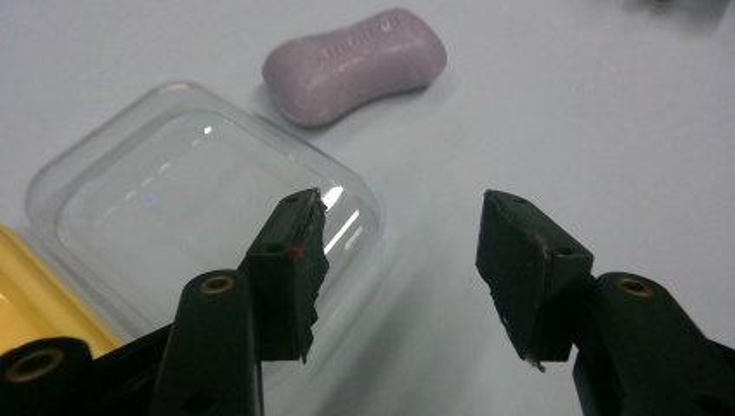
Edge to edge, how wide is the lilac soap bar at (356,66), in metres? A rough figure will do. 0.04 metres.
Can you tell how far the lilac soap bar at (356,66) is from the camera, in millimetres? 180 millimetres.
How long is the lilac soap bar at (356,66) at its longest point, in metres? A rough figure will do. 0.09 metres.
